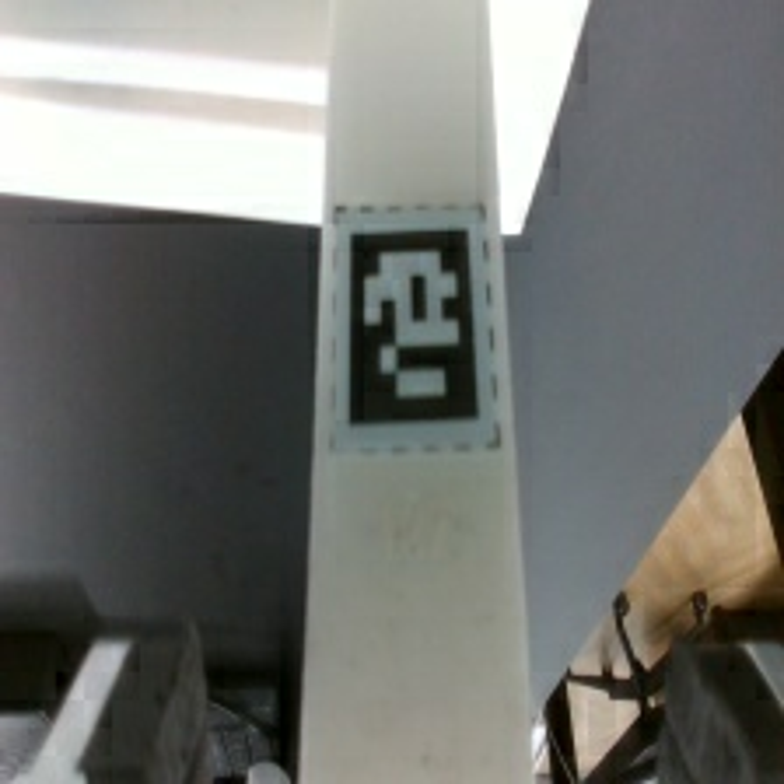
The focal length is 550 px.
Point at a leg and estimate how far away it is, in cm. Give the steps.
Location: (414, 526)
Opposite edges: (316, 392), (509, 392)
Size in the image = 509 - 316 = 193 px
Real size ≈ 3.2 cm
Depth = focal length * real size / size in the image = 550 * 3.2 / 193 = 9.1 cm
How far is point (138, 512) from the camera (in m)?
0.305
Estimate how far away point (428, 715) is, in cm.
7.9
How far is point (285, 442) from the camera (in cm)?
28.2
